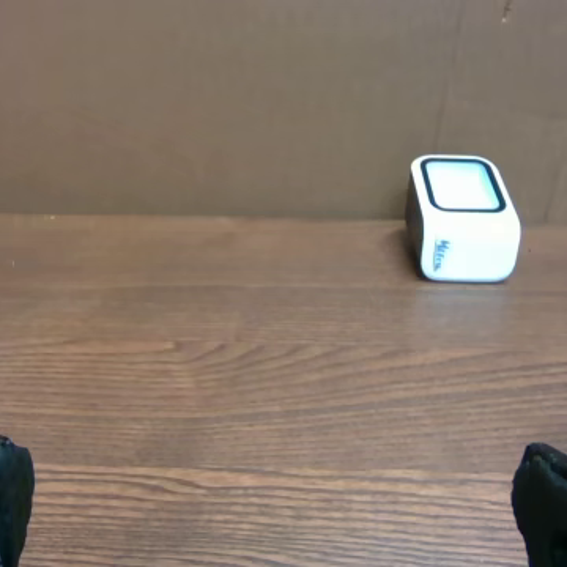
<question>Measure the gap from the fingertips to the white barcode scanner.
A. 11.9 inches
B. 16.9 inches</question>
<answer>B. 16.9 inches</answer>
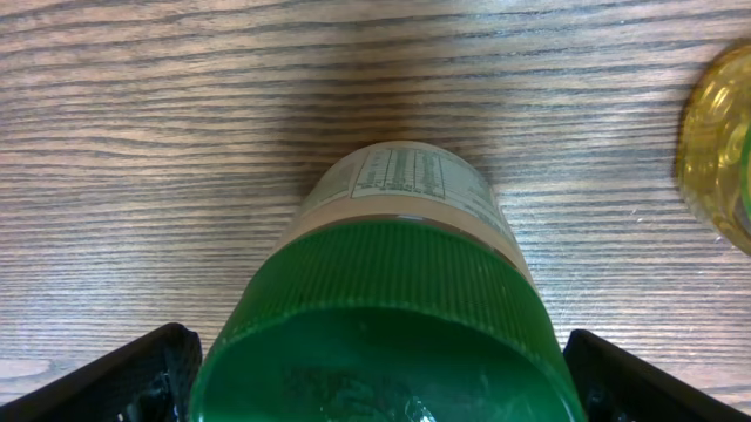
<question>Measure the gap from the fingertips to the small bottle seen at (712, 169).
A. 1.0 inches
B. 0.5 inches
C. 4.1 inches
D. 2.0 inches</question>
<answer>C. 4.1 inches</answer>
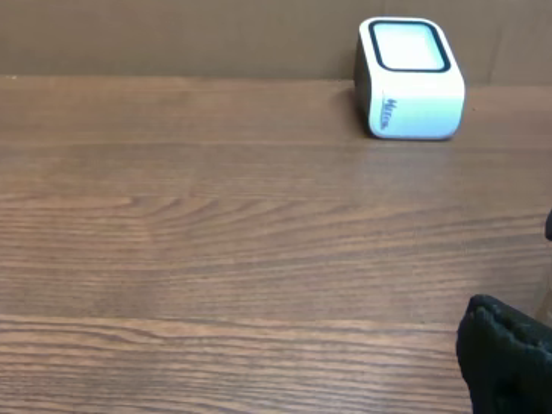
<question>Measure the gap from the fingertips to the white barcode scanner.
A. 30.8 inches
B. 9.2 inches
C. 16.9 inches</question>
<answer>C. 16.9 inches</answer>
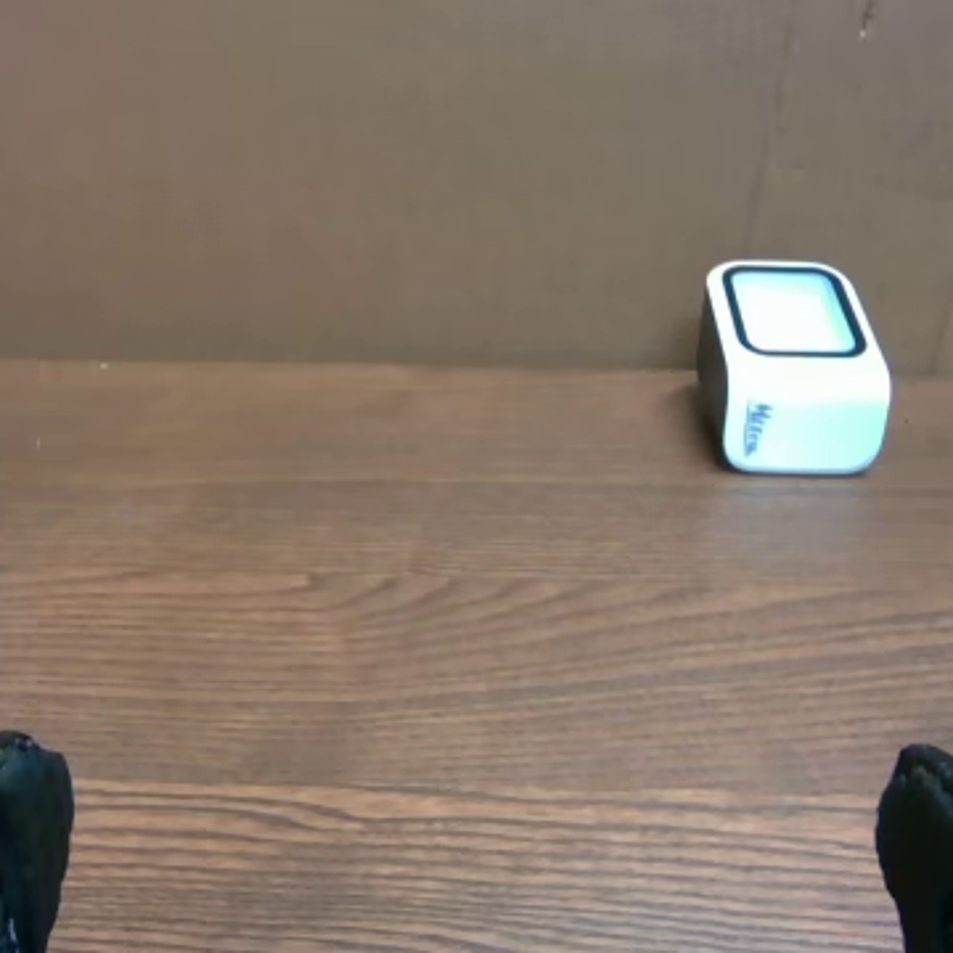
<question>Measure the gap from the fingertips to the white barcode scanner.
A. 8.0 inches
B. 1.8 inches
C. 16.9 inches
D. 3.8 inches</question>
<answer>C. 16.9 inches</answer>
